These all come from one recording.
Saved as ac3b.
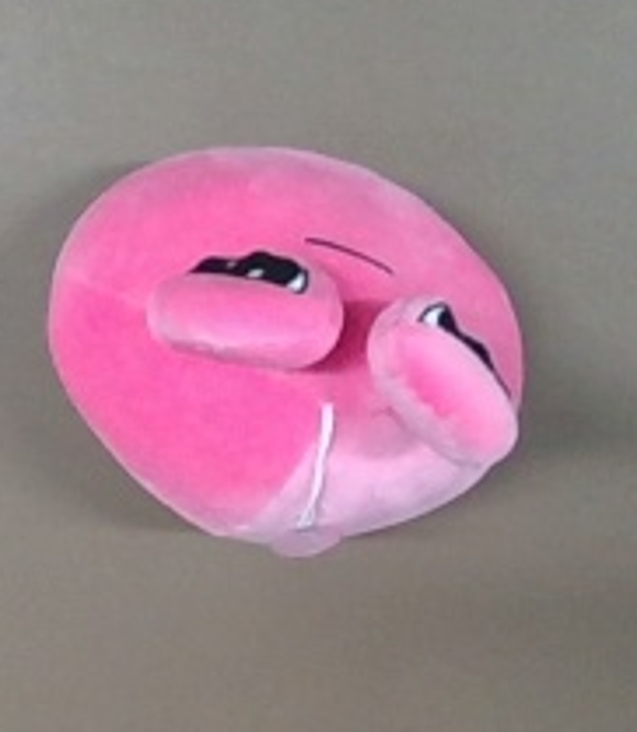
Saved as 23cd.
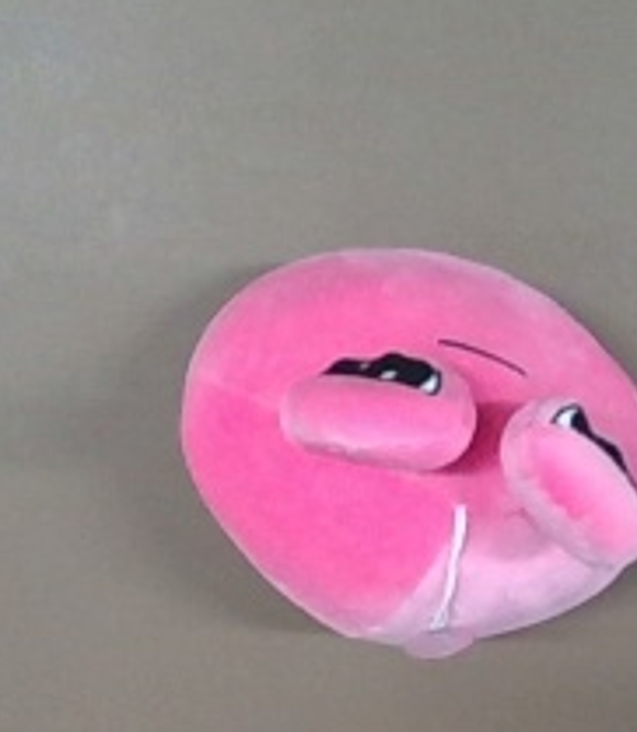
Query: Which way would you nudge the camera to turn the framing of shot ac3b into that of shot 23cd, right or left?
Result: Left.
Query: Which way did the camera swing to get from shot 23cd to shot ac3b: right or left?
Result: Right.
